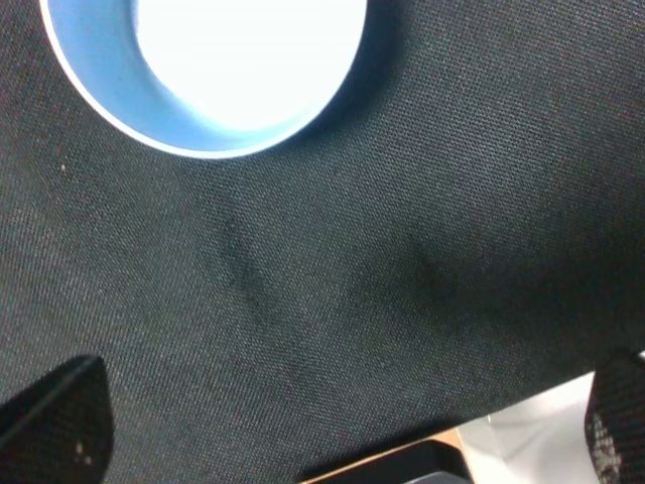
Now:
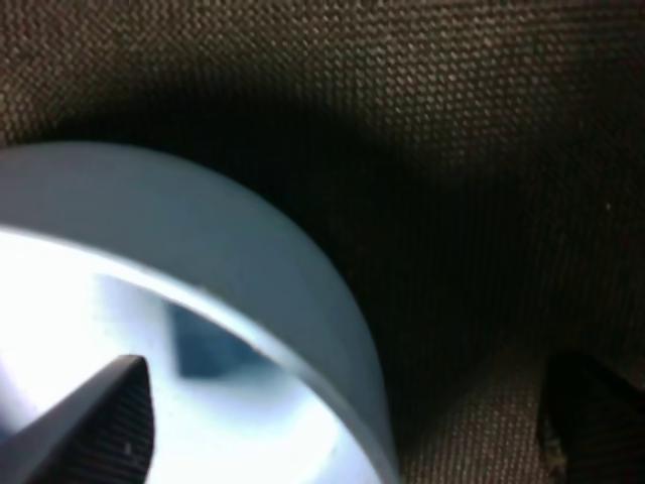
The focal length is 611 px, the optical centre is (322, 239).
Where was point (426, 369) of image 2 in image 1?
[373, 83]
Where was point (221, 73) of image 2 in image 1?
out of view
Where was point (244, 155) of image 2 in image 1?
out of view
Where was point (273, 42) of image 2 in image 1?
out of view
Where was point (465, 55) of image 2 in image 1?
out of view
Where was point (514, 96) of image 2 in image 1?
out of view
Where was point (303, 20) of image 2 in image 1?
out of view
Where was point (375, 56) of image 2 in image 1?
out of view
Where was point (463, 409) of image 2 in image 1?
[382, 114]
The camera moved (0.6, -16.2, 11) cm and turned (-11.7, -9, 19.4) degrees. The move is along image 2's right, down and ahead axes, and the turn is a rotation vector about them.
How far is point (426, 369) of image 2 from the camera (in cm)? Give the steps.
In image 1: (373, 83)
Lens distortion: small
Without the rotation = (373, 83) rotated by (11.7, 9, -19.4) degrees = (395, -88)
Parallax in y = -88 − 369 = -457 px
Pixels from centre = -88 − 239 = -327 px
Depth = (focal length × move down − pixels from centre × move ahead) ÷ parallax = (611 × (-16.2) − (-327) × 11) ÷ (-457) = (-9898.2 − (-3597)) ÷ (-457) = -6301.2 ÷ (-457) = 13.8 cm
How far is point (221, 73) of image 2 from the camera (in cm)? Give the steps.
In image 1: out of view, so can't triangulate
Estimated depth ≈ 11.4 cm
